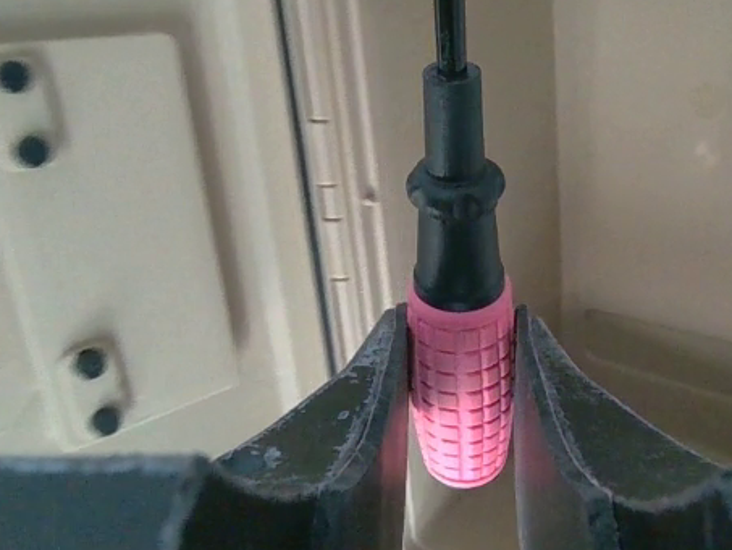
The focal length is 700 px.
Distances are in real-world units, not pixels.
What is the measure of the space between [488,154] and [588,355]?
0.557ft

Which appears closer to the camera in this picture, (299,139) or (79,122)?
(79,122)

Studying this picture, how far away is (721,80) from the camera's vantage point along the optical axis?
34.1 centimetres

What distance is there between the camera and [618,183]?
40.8 cm

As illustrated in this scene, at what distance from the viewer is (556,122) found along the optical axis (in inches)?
16.62

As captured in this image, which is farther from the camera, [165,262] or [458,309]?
[165,262]

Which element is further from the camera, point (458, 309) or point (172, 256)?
point (172, 256)

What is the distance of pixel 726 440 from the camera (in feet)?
1.329

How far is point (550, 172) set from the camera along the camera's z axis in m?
0.429

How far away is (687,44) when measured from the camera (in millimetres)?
349

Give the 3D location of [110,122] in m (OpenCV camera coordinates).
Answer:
(-0.104, -0.064, 0.305)

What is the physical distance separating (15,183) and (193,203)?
0.072 m

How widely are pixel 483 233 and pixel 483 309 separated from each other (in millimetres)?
14

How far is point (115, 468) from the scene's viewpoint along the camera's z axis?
0.122ft

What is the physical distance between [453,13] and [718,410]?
15.17 inches

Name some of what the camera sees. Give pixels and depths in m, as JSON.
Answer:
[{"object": "screwdriver", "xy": [461, 379], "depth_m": 0.132}]

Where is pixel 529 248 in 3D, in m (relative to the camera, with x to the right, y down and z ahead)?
(0.105, -0.017, 0.435)

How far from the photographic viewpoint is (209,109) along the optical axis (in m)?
0.334
